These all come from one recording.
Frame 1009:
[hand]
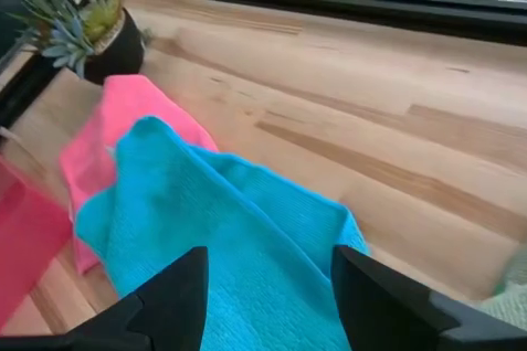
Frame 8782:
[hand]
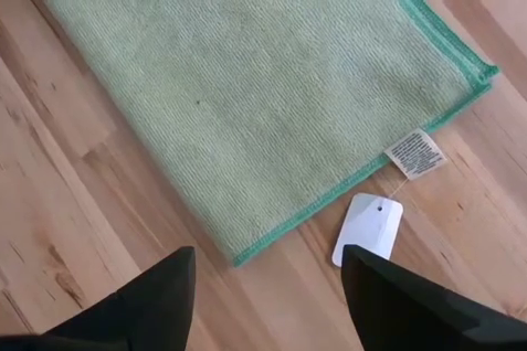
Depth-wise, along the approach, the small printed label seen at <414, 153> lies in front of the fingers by 13.1 centimeters.
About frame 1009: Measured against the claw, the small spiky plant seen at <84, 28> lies left.
